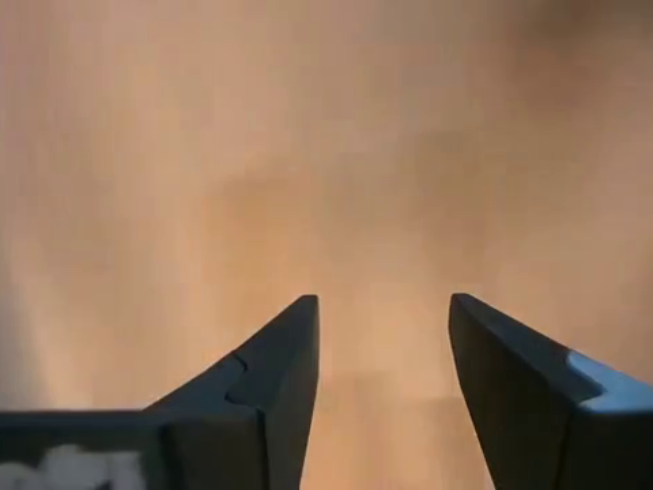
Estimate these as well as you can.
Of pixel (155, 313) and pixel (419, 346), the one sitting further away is pixel (155, 313).
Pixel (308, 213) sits 9.9 in from the camera.
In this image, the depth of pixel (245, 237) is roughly 10.5 in.
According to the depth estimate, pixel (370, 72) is 8.9 in from the camera.
